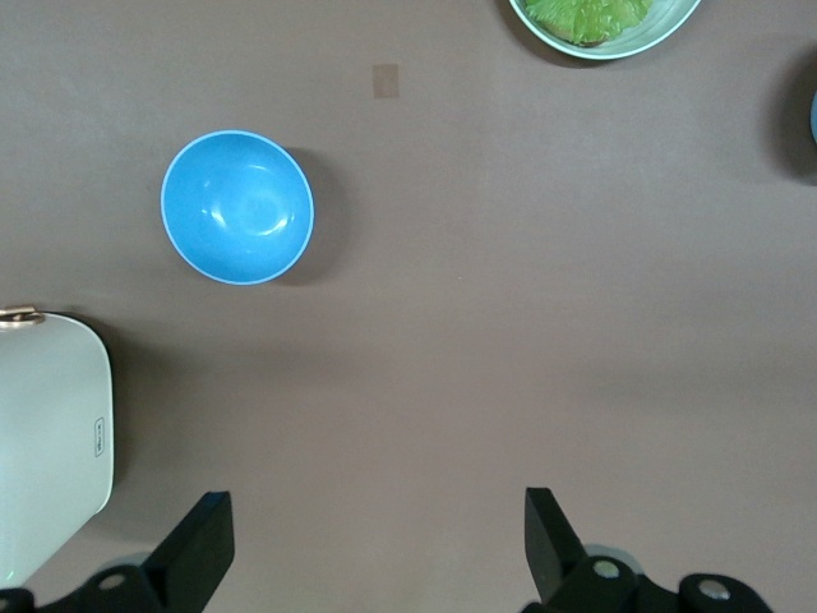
Where should a highlight box go to cover the blue bowl seen at (236, 194), right or left?

left

To push the blue bowl seen at (236, 194) off the farther of the photo's left and right edges, which side of it do I poke, right or left?

left

